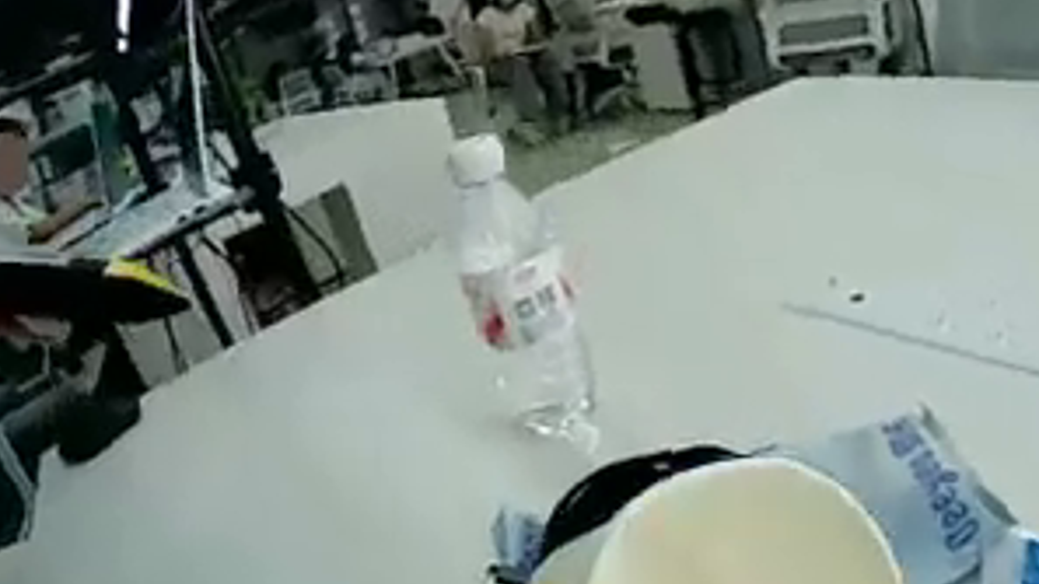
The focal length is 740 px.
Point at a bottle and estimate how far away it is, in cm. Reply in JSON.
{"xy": [509, 250], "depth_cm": 40.8}
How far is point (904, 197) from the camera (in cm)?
63.8
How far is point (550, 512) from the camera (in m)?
0.39
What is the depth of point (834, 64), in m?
3.21
